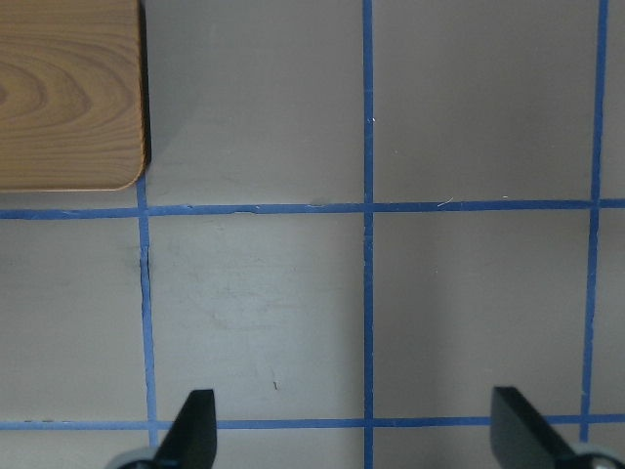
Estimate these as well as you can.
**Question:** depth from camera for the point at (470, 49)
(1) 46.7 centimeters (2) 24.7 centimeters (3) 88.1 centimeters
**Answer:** (1) 46.7 centimeters

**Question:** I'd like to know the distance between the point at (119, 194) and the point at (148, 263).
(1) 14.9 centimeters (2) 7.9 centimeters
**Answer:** (2) 7.9 centimeters

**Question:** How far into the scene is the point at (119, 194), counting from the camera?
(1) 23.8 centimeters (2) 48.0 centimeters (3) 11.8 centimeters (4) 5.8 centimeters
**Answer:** (2) 48.0 centimeters

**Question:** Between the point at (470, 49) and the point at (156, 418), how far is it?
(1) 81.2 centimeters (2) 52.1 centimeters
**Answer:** (2) 52.1 centimeters

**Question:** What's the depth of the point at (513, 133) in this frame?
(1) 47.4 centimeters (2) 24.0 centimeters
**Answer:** (1) 47.4 centimeters

